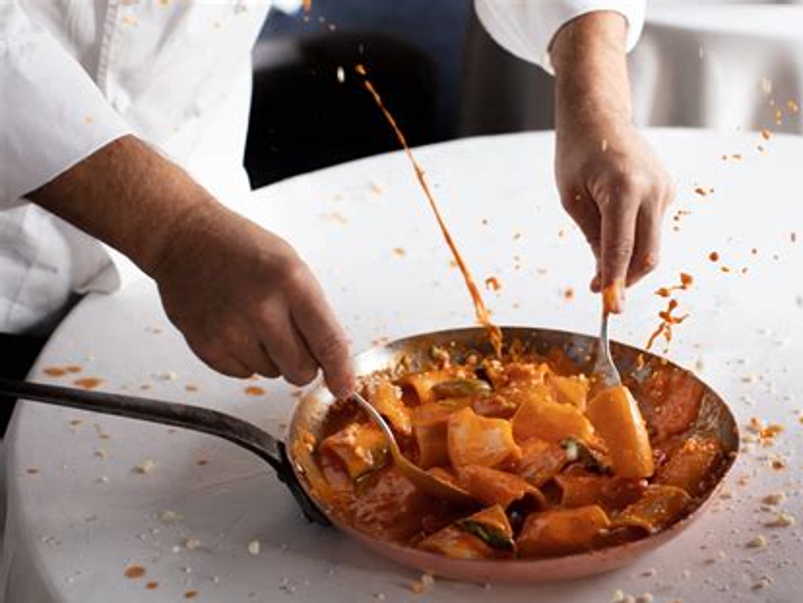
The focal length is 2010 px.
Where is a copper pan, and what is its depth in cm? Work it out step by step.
Position in the image: (534, 344)
Edges: (289, 429), (732, 464)
Size in the image = sqrt((732 - 289)**2 + (464 - 429)**2) = 444 px
Actual size ~ 31.3 cm
Depth = focal length * actual size / size in the image = 2010 * 31.3 / 444 = 141.7 cm
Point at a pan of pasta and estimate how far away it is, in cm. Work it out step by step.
Position in the image: (513, 456)
Edges: (288, 452), (734, 456)
Size in the image = sqrt((734 - 288)**2 + (456 - 452)**2) = 446 px
Actual size ~ 30.1 cm
Depth = focal length * actual size / size in the image = 2010 * 30.1 / 446 = 135.7 cm
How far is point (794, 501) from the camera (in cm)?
137.4
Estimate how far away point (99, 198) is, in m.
1.428
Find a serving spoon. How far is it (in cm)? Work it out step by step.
Position in the image: (414, 468)
Edges: (350, 398), (476, 505)
Size in the image = sqrt((476 - 350)**2 + (505 - 398)**2) = 165 px
Actual size ~ 11.0 cm
Depth = focal length * actual size / size in the image = 2010 * 11.0 / 165 = 134.0 cm
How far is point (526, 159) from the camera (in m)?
1.983
